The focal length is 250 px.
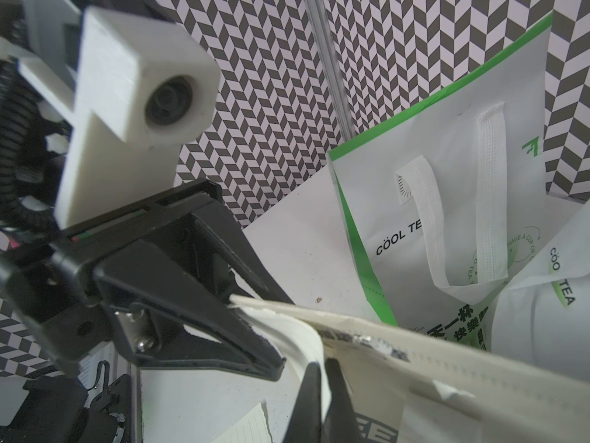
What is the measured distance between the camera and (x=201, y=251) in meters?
0.139

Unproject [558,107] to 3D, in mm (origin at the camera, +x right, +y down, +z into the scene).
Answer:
(354, -144, 321)

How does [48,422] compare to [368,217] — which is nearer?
[368,217]

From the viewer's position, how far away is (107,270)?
3.74 inches

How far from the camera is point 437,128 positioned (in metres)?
0.181

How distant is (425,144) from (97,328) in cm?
22.6

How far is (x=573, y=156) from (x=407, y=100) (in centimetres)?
28.5

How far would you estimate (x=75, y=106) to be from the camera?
85 millimetres

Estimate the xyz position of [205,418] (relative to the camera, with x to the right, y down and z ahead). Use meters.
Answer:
(-0.127, 0.264, 0.349)

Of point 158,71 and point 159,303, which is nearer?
point 158,71

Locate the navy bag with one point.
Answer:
(367, 429)

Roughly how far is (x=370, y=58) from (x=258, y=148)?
1.033ft

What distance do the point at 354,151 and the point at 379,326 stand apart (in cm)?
13.3

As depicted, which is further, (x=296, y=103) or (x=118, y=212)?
(x=296, y=103)

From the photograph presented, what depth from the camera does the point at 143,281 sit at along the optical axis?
0.321 feet

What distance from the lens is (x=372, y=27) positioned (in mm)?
494

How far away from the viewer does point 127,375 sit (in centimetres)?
44.2

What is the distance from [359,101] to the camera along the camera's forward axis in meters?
0.642
